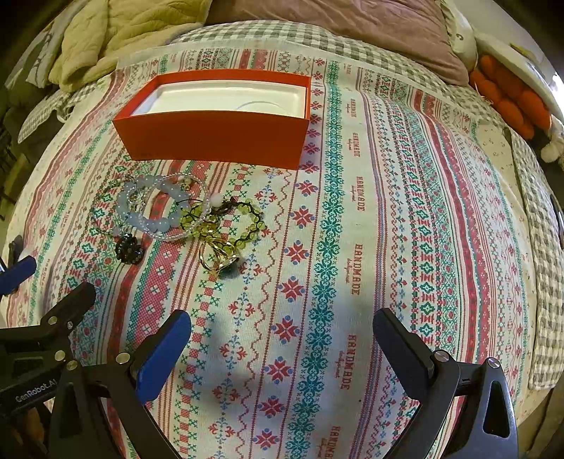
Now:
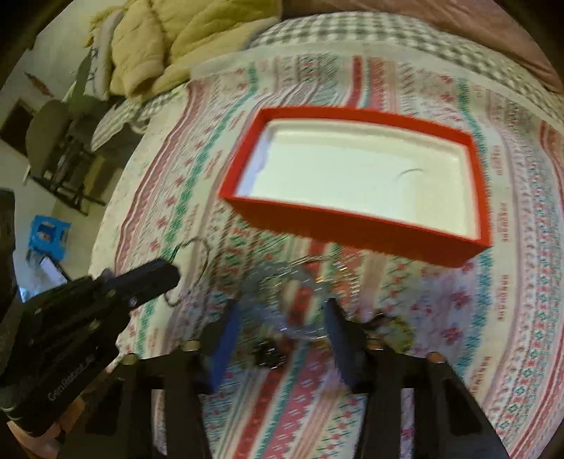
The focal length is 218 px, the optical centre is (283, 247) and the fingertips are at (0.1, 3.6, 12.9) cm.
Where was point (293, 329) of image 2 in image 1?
[151, 224]
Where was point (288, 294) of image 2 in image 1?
[150, 199]
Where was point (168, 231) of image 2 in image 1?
[72, 177]
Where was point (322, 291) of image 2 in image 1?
[176, 191]
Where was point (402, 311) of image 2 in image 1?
[246, 199]
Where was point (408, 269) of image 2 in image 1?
[251, 169]
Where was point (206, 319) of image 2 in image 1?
[86, 235]
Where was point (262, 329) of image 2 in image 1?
[128, 232]
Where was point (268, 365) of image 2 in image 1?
[128, 262]
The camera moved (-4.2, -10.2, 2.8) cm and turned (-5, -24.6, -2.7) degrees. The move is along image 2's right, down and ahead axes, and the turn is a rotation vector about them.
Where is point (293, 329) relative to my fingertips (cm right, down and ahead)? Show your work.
Match in image 1: (151, 224)
Lens distortion: large, but it mostly cancels out here
Without the rotation = (151, 224) rotated by (5, 24.6, 2.7) degrees = (258, 205)
Shift in y = 205 - 329 = -124 px
Pixels from centre = 205 - 247 = -42 px
Depth = (focal length * move down - pixels from centre * move ahead) / shift = (218 * (-10.2) - (-42) * 2.8) / (-124) = (-2223.6 - (-117.6)) / (-124) = -2106 / (-124) = 17.0 cm
Right of the camera ≈ 0.8 cm
Down from the camera ≈ 6.7 cm
From the fingertips = (right, down, depth) - fingertips = (0.8, 6.7, 17.0) - (0.1, 3.6, 12.9) = (0.7, 3.1, 4.1) cm
Is that point where the fingertips would close? no
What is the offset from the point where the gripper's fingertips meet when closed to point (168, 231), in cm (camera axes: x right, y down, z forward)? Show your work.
Match in image 1: (72, 177)
Lens distortion: too large to triangulate
Depth ≈ 23.2 cm
Right of the camera ≈ -13.6 cm
Down from the camera ≈ -1.8 cm
From the fingertips = (right, down, depth) - fingertips = (-13.6, -1.8, 23.2) - (0.1, 3.6, 12.9) = (-13.7, -5.4, 10.3) cm
Is that point where the fingertips would close? no
